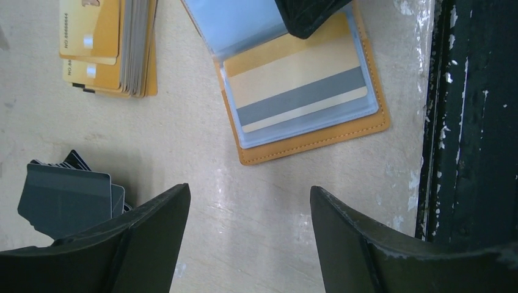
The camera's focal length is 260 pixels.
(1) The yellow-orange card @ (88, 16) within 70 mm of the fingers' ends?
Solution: no
